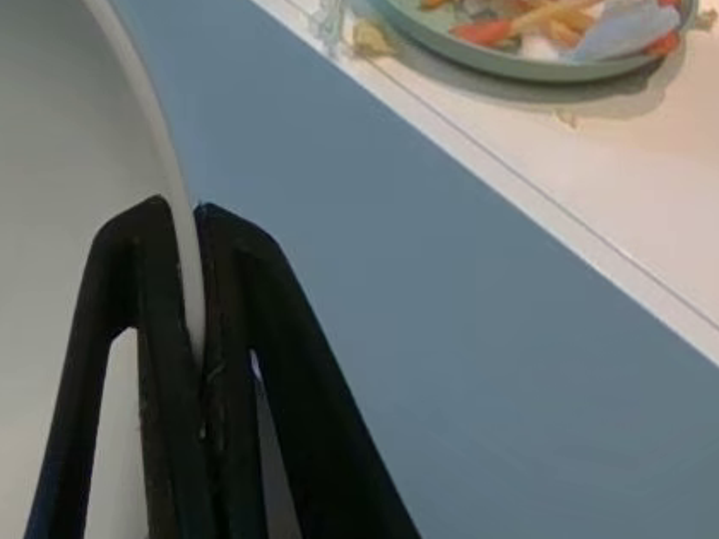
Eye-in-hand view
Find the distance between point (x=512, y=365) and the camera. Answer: Roughly 647 millimeters.
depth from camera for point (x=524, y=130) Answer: Roughly 634 millimeters.
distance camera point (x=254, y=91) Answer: Roughly 712 millimeters.
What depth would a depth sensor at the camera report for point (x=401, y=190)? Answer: Roughly 651 millimeters.
